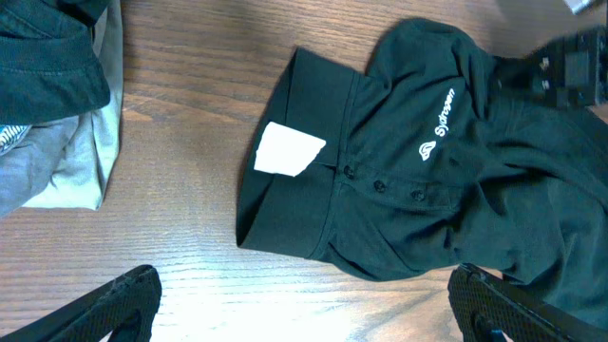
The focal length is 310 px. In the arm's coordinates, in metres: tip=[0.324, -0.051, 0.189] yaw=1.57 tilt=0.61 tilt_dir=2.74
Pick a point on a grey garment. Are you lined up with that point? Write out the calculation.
Grey garment: at (74, 190)
Where the gripper would land if lowered vertically: (248, 228)
Offset right in the picture ≈ -0.133 m
Offset up in the picture ≈ 0.032 m
Picture right, in the arm's axes = (cos(yaw), sin(yaw)) = (cos(1.57), sin(1.57)) = (0.001, 1.000)
Picture up, in the arm's axes = (-sin(yaw), cos(yaw)) = (-1.000, 0.001)
Move = offset right · picture right + offset up · picture up = -0.133 · (0.001, 1.000) + 0.032 · (-1.000, 0.001) = (-0.032, -0.133) m
New position = tip + move = (0.324, -0.051) + (-0.032, -0.133) = (0.292, -0.184) m
Distance to move = √((-0.032)² + (-0.133)²) = 0.137 m
Lined up (within 0.02 m)? 0.137 ≥ 0.02, so no
